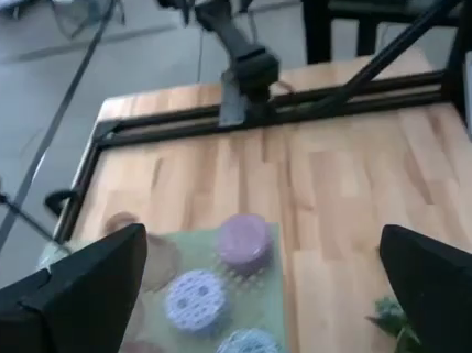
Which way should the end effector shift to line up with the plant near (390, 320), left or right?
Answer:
right
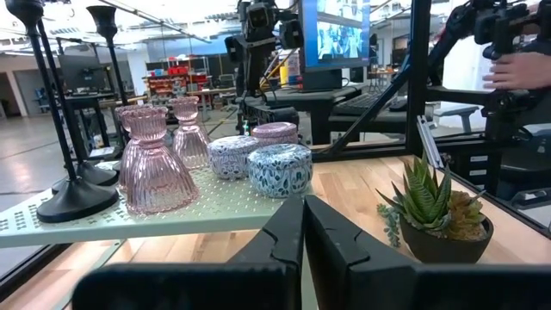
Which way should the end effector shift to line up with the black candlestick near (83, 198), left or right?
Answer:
left
